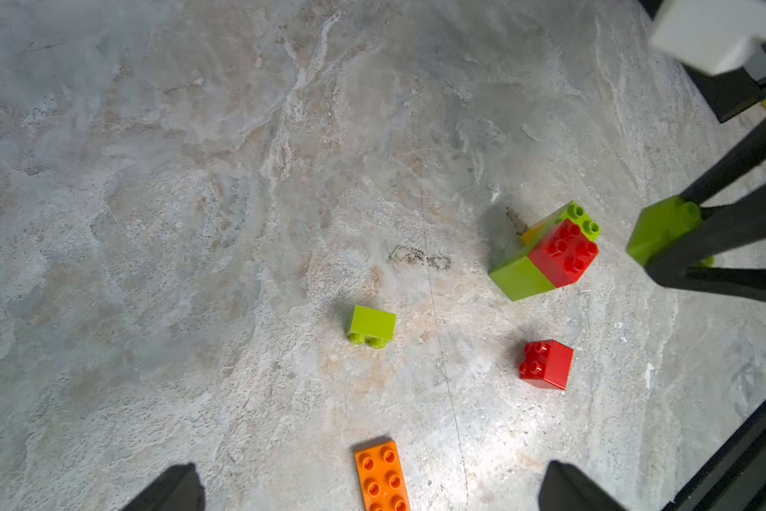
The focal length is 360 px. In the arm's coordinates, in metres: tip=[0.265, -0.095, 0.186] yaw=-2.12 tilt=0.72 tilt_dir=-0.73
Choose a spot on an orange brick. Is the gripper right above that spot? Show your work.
Orange brick: at (383, 488)
Spot straight below the gripper: (332, 409)
Offset right in the image ≈ 0.037 m
Offset up in the image ≈ -0.051 m
Image right, in the arm's axes = (cos(yaw), sin(yaw)) = (cos(-2.12), sin(-2.12)) = (-0.522, -0.853)
Image up, in the arm's axes = (-sin(yaw), cos(yaw)) = (0.853, -0.522)
Move = offset right × image right + offset up × image up = 0.037 × (-0.522, -0.853) + (-0.051) × (0.853, -0.522) = (-0.063, -0.005) m
Target = tip + move = (0.265, -0.095) + (-0.063, -0.005) = (0.202, -0.100) m
Distance to move = √((-0.063)² + (-0.005)²) = 0.063 m
Lined up (within 0.02 m)? 0.063 ≥ 0.02, so no
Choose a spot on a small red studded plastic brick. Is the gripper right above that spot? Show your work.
Small red studded plastic brick: at (543, 370)
Spot straight below the gripper: (332, 409)
Offset right in the image ≈ 0.161 m
Offset up in the image ≈ 0.026 m
Image right, in the arm's axes = (cos(yaw), sin(yaw)) = (cos(-2.12), sin(-2.12)) = (-0.522, -0.853)
Image up, in the arm's axes = (-sin(yaw), cos(yaw)) = (0.853, -0.522)
Move = offset right × image right + offset up × image up = 0.161 × (-0.522, -0.853) + 0.026 × (0.853, -0.522) = (-0.062, -0.151) m
Target = tip + move = (0.265, -0.095) + (-0.062, -0.151) = (0.203, -0.246) m
Distance to move = √((-0.062)² + (-0.151)²) = 0.163 m
Lined up (within 0.02 m)? 0.163 ≥ 0.02, so no
